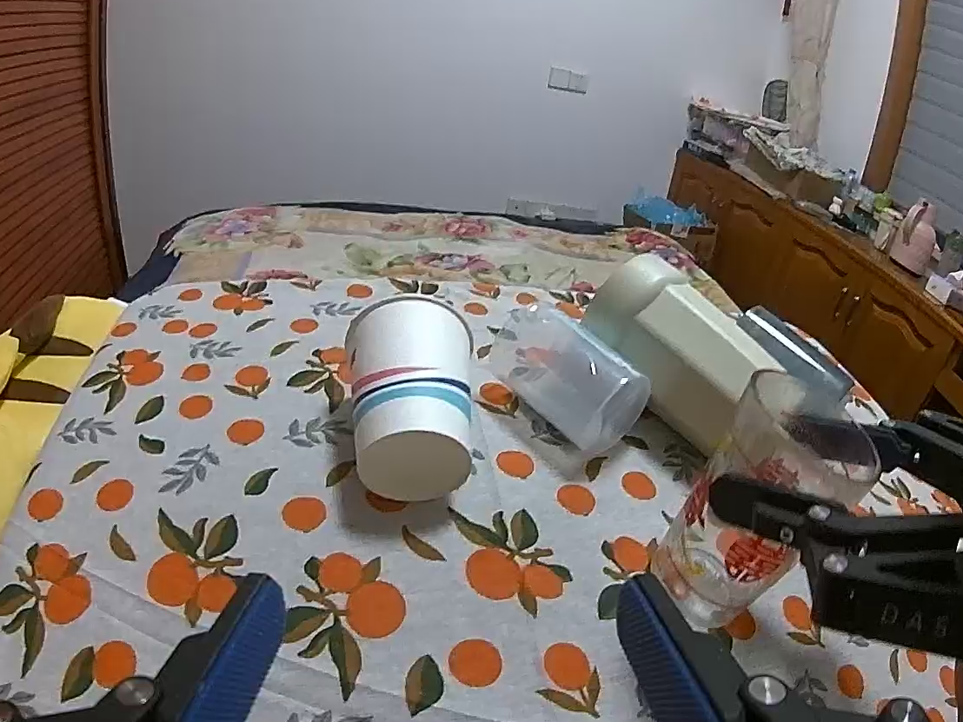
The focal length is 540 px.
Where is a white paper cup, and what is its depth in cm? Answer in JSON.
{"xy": [412, 407], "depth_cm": 22.5}
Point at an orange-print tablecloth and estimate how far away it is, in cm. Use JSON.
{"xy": [373, 690], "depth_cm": 18.0}
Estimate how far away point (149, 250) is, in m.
1.928
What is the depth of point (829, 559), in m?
0.113
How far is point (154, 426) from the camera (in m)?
0.266
